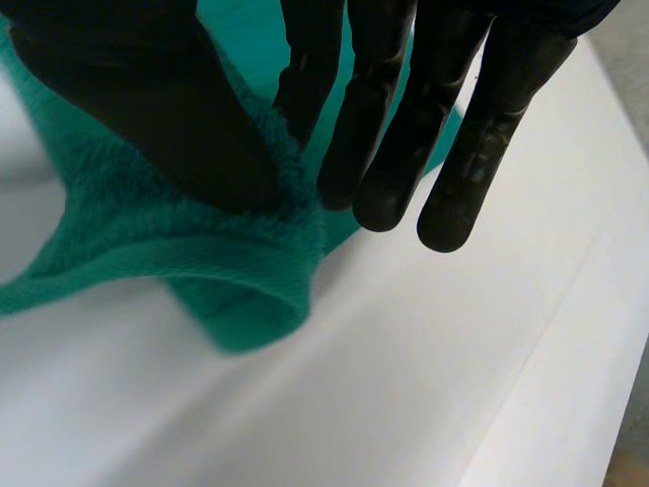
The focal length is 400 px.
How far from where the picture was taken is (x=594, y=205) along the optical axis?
407 millimetres

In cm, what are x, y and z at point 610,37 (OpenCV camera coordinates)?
(38.0, -26.6, 51.8)

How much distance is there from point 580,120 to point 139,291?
0.495m

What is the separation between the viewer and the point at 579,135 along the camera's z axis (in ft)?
1.427

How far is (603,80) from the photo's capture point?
530mm

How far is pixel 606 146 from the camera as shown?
1.550 ft

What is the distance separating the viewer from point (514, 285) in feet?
0.986

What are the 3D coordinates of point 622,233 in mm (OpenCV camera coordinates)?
(327, -7, 430)

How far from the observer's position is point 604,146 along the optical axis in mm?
468

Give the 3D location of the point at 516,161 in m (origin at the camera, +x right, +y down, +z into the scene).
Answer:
(0.169, -0.068, 0.344)

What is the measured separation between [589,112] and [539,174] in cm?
19.0

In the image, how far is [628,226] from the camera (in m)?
0.444

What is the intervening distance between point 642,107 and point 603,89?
0.216 ft

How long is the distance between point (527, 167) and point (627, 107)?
327 millimetres

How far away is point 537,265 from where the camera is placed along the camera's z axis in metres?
0.322

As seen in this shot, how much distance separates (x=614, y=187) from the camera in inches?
17.71
